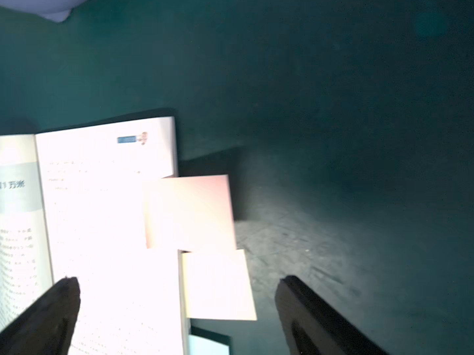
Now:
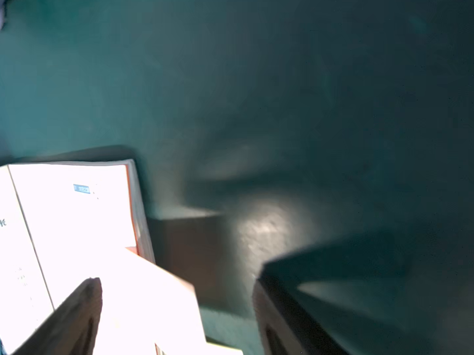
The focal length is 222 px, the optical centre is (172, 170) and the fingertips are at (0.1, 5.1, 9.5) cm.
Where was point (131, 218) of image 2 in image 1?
[167, 158]
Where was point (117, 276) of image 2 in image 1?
[152, 200]
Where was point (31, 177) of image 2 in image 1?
[60, 142]
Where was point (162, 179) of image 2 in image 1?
[195, 130]
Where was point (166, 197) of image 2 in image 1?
[197, 142]
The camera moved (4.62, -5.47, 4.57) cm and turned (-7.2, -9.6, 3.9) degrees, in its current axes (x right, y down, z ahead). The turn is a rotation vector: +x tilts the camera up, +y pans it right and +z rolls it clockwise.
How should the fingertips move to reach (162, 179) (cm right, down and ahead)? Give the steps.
Match in image 1: (195, 130)
Lens distortion: small
With the camera's turn undone = (195, 130) rotated by (7.2, 9.6, -3.9) degrees = (231, 96)
Disparity in y = 96 - 179 = -83 px
Pixels from centre = 96 - 170 = -74 px
Depth = (focal length × move down - pixels from centre × move ahead) / disparity = (222 × (-5.47) - (-74) × 4.57) / (-83) = (-1214.34 - (-338.18)) / (-83) = -876.16 / (-83) = 10.6 cm
Right of the camera = (x - centre x) × depth / focal length = (162 - 172) × 10.6 / 222 = -0.5 cm
Down from the camera = (y - centre y) × depth / focal length = (179 - 170) × 10.6 / 222 = 0.4 cm
From the fingertips = (right, down, depth) - fingertips = (-0.5, 0.4, 10.6) - (0.1, 5.1, 9.5) = (-0.6, -4.7, 1.1) cm
Would the fingertips close on that exact spot? no
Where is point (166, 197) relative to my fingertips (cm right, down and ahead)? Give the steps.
Match in image 1: (197, 142)
Lens distortion: small
With the camera's turn undone = (197, 142) rotated by (7.2, 9.6, -3.9) degrees = (234, 108)
Disparity in y = 108 - 197 = -89 px
Pixels from centre = 108 - 170 = -62 px
Depth = (focal length × move down - pixels from centre × move ahead) / disparity = (222 × (-5.47) - (-62) × 4.57) / (-89) = (-1214.34 - (-283.34)) / (-89) = -931 / (-89) = 10.5 cm
Right of the camera = (x - centre x) × depth / focal length = (166 - 172) × 10.5 / 222 = -0.3 cm
Down from the camera = (y - centre y) × depth / focal length = (197 - 170) × 10.5 / 222 = 1.3 cm
From the fingertips = (right, down, depth) - fingertips = (-0.3, 1.3, 10.5) - (0.1, 5.1, 9.5) = (-0.4, -3.8, 1.0) cm
Would the fingertips close on that exact spot? no
